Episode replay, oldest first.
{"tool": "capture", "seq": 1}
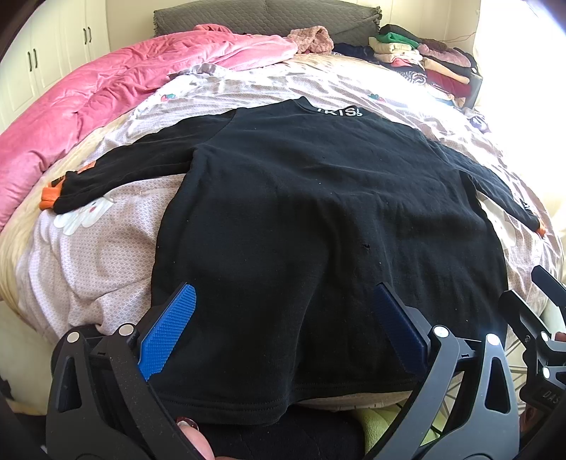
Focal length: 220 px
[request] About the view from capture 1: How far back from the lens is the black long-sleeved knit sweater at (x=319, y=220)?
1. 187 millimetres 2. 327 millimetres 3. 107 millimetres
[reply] 1.
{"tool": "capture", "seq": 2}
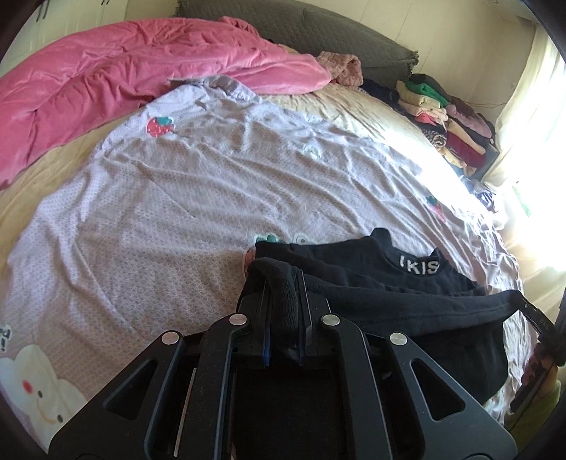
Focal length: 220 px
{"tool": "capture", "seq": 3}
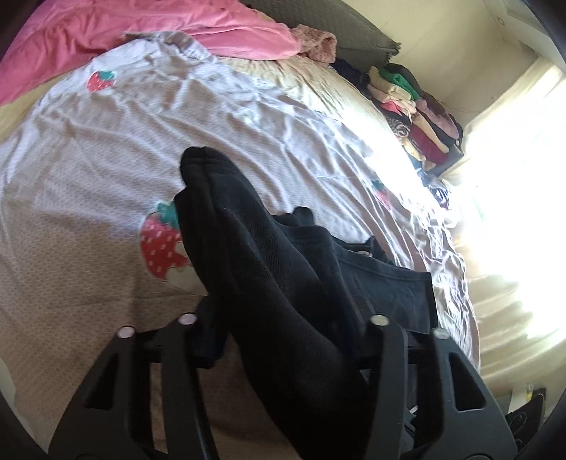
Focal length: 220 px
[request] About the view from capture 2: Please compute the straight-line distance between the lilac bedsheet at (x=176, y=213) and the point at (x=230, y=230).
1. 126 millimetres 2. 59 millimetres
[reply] 2.
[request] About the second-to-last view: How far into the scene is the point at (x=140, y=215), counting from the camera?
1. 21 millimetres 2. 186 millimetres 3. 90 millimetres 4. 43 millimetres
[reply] 2.
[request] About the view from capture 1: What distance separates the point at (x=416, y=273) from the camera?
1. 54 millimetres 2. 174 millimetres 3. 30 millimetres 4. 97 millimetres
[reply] 2.
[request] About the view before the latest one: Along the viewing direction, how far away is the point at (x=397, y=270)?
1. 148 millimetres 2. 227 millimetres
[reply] 2.
